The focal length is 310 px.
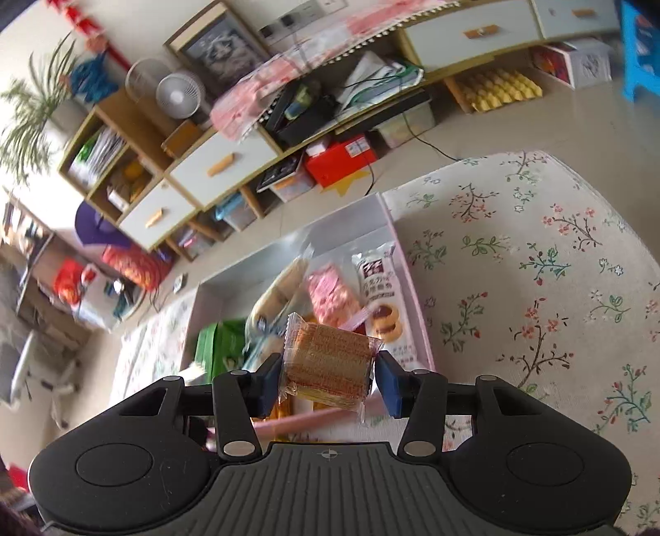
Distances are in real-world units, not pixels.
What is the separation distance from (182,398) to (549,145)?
0.96 meters

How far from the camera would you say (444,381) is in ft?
0.28

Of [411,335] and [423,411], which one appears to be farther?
[411,335]

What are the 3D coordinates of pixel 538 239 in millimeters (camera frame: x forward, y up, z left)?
(217, 39, -176)

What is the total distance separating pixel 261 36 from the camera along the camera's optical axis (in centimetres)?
80.5

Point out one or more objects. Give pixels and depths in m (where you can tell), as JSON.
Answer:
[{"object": "pink box", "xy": [417, 313]}, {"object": "wafer pack", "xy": [328, 363], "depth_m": 0.126}]

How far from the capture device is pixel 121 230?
3.649 ft

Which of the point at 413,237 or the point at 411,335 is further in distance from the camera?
the point at 413,237

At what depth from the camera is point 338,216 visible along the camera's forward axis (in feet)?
1.01

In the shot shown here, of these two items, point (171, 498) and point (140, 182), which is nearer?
point (171, 498)

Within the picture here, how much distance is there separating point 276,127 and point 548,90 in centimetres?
98.6

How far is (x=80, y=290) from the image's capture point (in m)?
1.34

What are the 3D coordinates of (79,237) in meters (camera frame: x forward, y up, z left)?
(1.058, 0.221, 1.158)

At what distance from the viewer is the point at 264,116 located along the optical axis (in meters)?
0.84

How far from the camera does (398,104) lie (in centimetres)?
82.6

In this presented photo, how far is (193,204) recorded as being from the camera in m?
1.06

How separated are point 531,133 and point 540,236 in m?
0.75

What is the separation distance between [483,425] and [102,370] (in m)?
2.02
